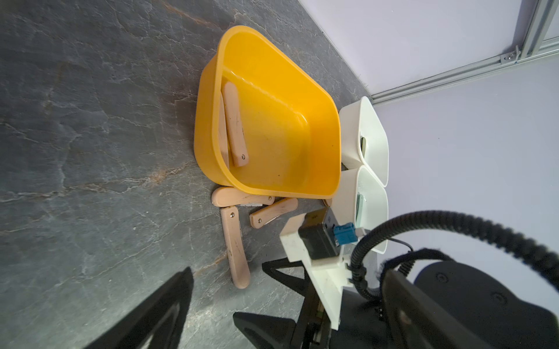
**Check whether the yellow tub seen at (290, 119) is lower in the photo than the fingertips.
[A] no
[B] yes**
[A] no

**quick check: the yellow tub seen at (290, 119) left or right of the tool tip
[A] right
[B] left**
[A] right

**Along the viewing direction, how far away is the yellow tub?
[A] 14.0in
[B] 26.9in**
[A] 14.0in

